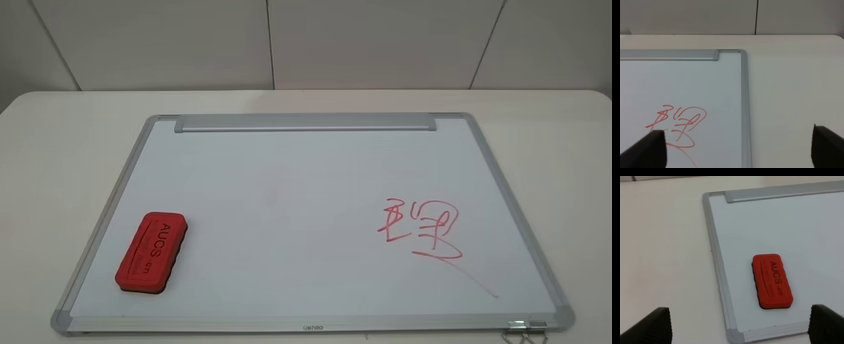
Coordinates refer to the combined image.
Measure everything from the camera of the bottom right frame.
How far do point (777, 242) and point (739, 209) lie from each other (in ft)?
0.454

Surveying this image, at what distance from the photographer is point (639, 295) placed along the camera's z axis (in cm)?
38.4

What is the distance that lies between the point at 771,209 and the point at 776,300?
26.9cm

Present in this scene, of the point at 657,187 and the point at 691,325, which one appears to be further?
the point at 657,187

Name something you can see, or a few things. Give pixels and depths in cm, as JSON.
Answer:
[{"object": "eraser", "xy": [772, 281], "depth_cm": 39.3}]

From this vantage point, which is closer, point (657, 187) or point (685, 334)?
point (685, 334)

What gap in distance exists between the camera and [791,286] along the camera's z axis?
0.406m

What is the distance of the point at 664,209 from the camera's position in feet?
1.752

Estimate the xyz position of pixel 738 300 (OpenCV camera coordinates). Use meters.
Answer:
(0.013, 0.076, 0.384)

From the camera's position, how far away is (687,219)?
1.687ft

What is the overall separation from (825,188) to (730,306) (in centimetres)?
44.7

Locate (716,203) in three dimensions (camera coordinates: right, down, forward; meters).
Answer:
(-0.038, -0.142, 0.553)

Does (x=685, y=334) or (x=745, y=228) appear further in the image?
(x=745, y=228)

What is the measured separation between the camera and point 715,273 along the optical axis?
1.380 ft

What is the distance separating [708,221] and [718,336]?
10.67 inches

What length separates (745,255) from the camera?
1.478ft

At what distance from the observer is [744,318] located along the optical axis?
36.3 centimetres

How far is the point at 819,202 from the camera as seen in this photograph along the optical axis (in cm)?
57.1
